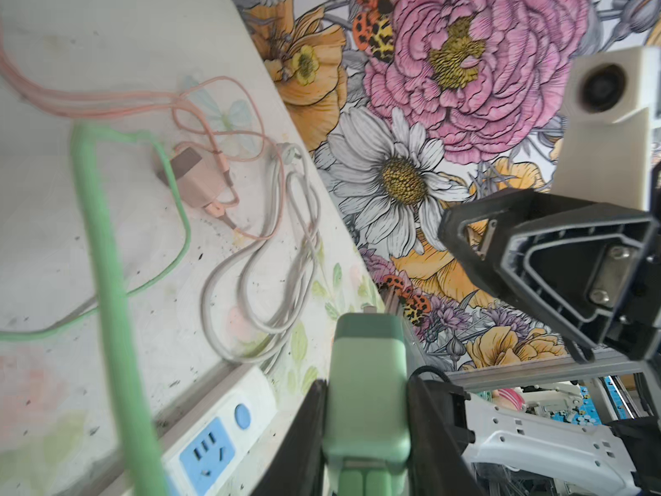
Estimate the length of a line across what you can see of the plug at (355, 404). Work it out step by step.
Real size ≈ 2.4 cm
Endpoints: (326, 404), (406, 404)
Apparent size = 406 - 326 = 80 px
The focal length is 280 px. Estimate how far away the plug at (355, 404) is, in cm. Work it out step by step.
Distance from the camera = focal length · real size / apparent size = 280 · 2.4 / 80 = 8.4 cm
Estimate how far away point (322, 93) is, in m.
0.569
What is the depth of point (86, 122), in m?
0.232
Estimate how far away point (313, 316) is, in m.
0.405
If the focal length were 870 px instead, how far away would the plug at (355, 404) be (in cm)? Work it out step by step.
Distance from the camera = focal length · real size / apparent size = 870 · 2.4 / 80 = 26.1 cm
